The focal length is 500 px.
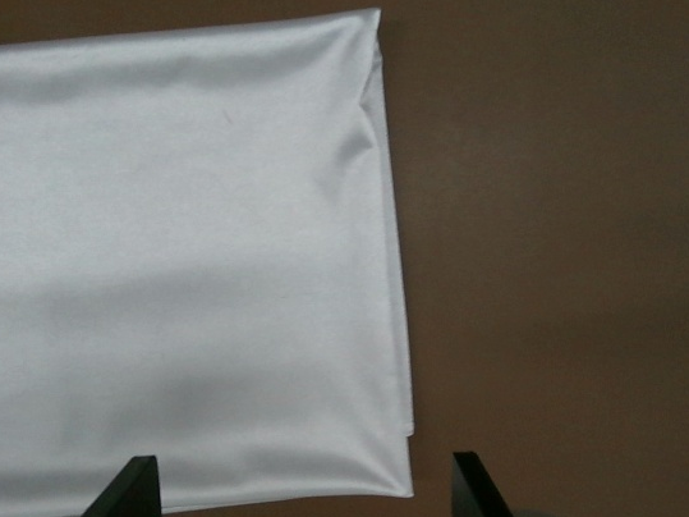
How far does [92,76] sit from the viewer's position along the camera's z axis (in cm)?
34.9

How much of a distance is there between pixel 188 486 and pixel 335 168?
26.1 centimetres

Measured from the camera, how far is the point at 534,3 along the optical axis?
0.37 meters

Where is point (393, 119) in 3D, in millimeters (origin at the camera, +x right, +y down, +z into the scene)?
(36, -102, 369)

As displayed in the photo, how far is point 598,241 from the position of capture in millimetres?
381

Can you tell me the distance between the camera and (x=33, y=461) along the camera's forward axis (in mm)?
357

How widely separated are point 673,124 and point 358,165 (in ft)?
0.80

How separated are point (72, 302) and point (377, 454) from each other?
0.25 metres

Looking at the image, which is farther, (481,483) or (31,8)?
(31,8)

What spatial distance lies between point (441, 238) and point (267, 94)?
16.5cm

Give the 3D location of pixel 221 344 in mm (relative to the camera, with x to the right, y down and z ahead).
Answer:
(-91, 64, 365)

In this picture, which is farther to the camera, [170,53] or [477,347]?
[477,347]

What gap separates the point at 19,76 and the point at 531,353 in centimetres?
42.6

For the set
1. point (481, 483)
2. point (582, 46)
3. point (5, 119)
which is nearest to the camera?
point (481, 483)

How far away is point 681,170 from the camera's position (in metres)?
0.38

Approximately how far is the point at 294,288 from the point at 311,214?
2.20 inches

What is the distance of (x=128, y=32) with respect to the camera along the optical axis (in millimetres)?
355

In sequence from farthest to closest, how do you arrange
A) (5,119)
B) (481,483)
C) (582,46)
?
(582,46) > (5,119) > (481,483)

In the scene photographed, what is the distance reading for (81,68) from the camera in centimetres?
34.9

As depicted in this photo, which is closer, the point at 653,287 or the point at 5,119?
the point at 5,119

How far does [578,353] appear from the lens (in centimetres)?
38.5

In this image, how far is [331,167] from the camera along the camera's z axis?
359mm

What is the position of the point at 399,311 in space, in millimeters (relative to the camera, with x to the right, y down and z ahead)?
(41, 40, 368)
